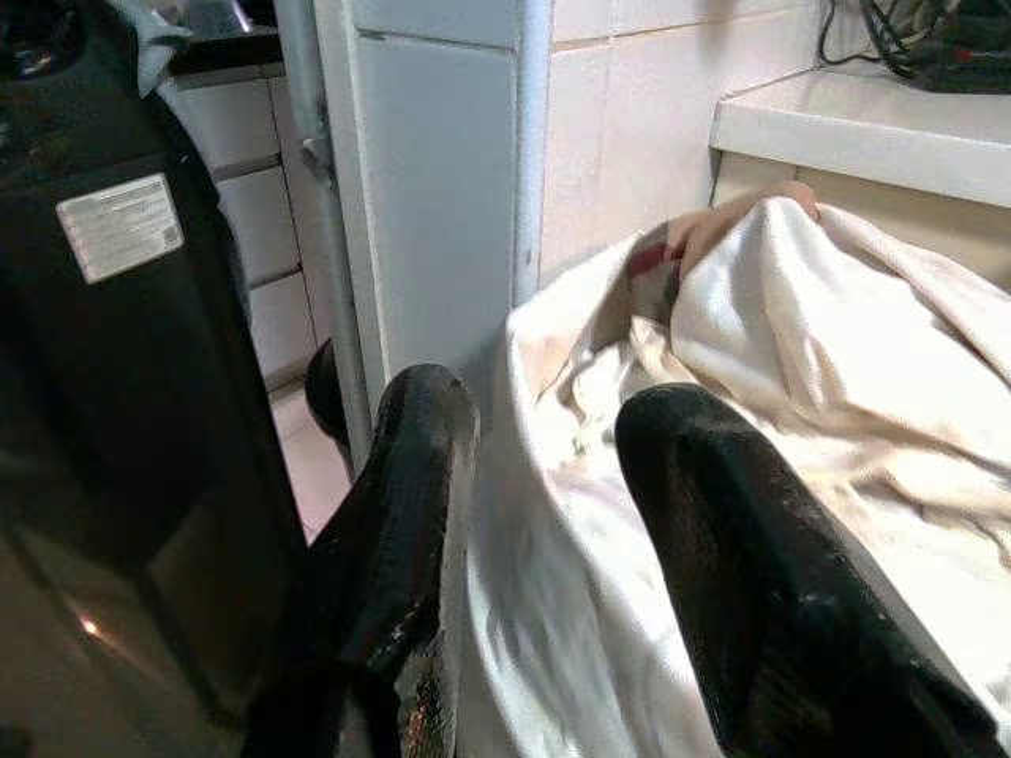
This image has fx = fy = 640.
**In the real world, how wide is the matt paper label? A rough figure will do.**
About 6 centimetres across.

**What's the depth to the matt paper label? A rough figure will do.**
Somewhere near 37 centimetres.

